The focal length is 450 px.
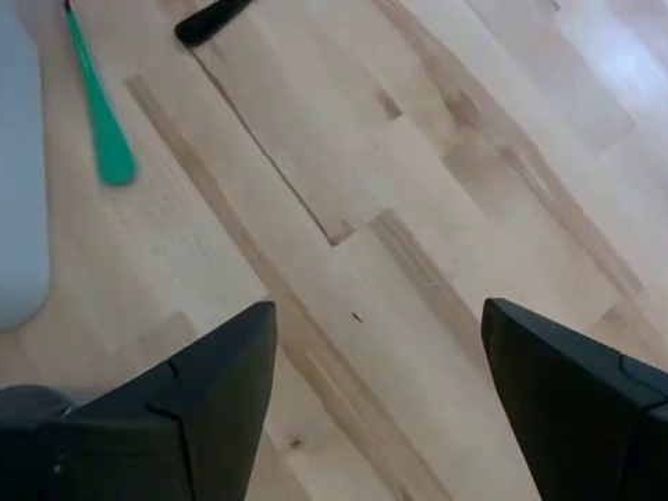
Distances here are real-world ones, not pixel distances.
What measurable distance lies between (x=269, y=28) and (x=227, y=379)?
0.270 m

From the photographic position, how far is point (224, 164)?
0.881ft

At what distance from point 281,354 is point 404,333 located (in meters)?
0.069

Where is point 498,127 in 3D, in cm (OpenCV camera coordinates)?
(10.6, -7.9, 28.8)

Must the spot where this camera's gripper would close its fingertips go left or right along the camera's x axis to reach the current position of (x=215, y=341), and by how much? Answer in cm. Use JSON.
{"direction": "left", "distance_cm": 3.5}

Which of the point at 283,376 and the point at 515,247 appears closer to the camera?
the point at 283,376

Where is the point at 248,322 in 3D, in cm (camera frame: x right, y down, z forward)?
(-1.7, 1.5, 9.3)

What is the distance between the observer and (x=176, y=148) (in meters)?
0.268

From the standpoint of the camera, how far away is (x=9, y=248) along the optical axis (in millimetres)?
204

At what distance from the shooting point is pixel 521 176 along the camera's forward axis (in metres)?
0.283

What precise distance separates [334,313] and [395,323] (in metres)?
0.035

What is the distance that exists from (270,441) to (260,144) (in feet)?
0.550

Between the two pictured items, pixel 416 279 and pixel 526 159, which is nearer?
pixel 416 279

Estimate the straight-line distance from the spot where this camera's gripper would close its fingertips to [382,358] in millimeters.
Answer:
151

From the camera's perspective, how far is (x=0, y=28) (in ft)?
0.741

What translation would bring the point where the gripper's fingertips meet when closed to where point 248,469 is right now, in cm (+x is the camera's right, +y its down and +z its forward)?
(-3.0, 2.4, -2.1)

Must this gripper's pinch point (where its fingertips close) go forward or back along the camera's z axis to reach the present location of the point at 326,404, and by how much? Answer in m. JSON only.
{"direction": "forward", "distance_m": 0.138}

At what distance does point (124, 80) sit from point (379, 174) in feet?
0.534

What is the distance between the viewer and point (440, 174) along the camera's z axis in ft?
0.913

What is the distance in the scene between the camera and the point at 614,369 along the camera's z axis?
0.235 ft

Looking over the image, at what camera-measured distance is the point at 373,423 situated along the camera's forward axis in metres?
0.246

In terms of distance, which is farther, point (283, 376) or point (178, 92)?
point (178, 92)

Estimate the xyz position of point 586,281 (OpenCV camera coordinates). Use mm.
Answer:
(154, 19, 272)

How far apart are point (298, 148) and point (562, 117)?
175 millimetres

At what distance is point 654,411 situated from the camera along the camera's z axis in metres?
0.060
